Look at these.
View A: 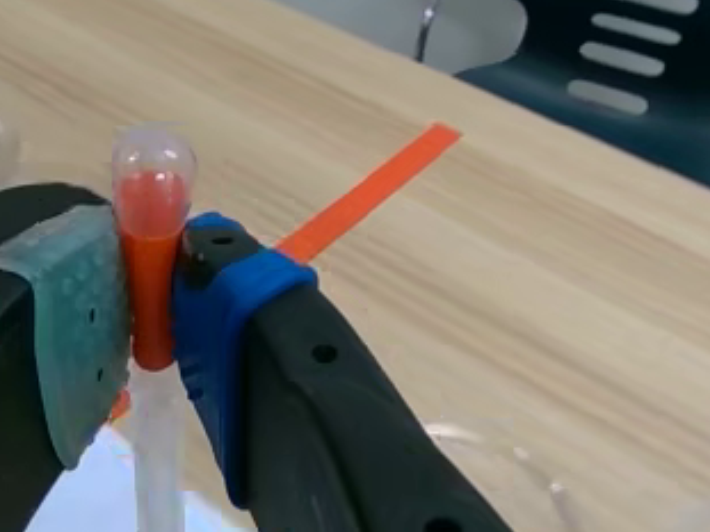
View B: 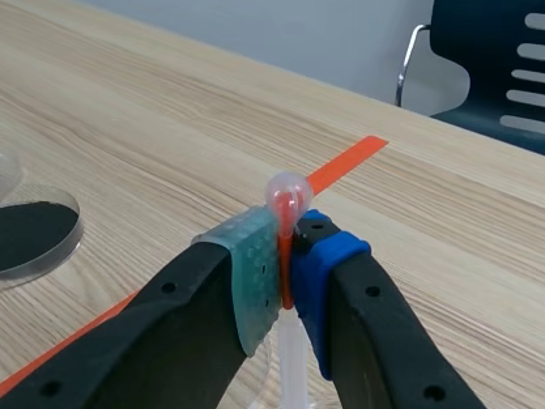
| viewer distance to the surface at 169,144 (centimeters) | 42.6 |
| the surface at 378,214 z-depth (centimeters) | 34.1 |
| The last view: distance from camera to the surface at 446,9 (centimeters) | 92.9 |
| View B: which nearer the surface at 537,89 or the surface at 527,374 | surface at 527,374 |
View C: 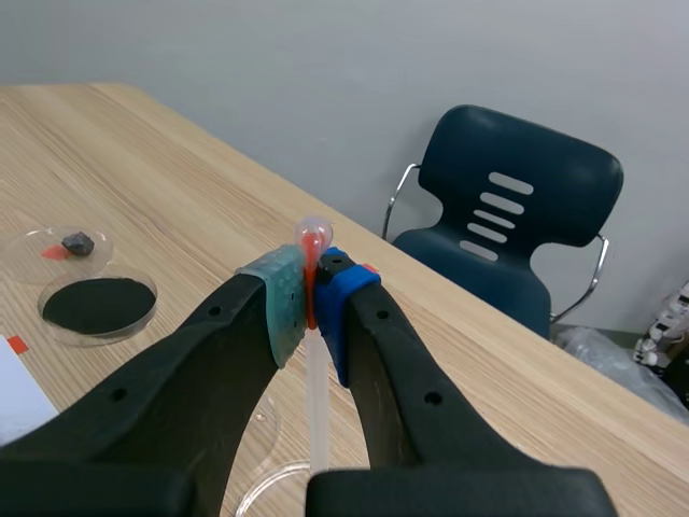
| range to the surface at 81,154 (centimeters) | 55.9 |
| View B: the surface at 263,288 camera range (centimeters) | 11.6 |
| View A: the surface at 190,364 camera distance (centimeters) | 11.2 |
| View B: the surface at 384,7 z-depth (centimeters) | 103.2 |
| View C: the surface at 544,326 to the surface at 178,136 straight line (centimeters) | 88.9 |
